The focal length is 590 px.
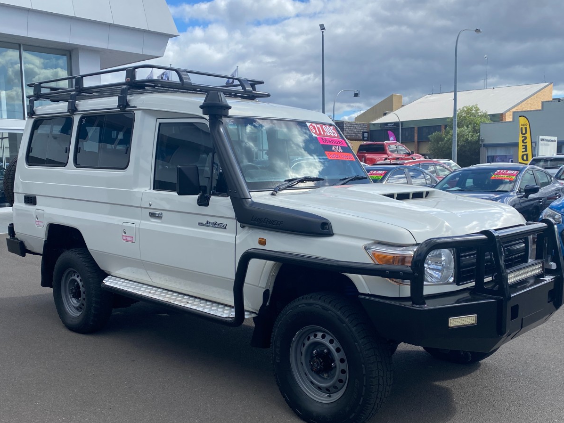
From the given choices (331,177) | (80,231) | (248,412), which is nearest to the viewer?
(248,412)

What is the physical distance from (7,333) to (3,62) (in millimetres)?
15668

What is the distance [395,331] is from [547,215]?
22.8 feet

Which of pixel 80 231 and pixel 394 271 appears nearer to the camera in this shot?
pixel 394 271

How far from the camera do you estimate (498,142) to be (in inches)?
2227

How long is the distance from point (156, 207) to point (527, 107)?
7075cm

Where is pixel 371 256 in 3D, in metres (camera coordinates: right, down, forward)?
(0.53, 0.26, 3.49)

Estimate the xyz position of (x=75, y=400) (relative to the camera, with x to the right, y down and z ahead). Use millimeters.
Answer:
(-1489, 1359, 4266)

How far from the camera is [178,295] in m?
4.86

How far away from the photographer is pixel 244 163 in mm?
4357

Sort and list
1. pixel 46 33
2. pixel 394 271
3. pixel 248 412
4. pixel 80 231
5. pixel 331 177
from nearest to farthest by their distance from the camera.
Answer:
1. pixel 394 271
2. pixel 248 412
3. pixel 331 177
4. pixel 80 231
5. pixel 46 33

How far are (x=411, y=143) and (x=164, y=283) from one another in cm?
6791

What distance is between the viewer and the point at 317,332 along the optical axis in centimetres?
379

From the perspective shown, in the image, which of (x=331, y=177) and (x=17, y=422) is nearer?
(x=17, y=422)

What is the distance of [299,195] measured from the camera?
4.26m

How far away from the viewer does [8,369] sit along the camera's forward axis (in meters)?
4.93

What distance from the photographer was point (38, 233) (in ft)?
20.4

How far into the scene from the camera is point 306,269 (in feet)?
13.1

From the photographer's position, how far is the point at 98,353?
5.32 meters

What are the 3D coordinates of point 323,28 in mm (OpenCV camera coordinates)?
(2063, -8951, 29250)

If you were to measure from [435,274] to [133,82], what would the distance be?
10.2ft

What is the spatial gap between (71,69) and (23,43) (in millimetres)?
1694

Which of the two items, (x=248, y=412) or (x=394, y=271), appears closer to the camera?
(x=394, y=271)
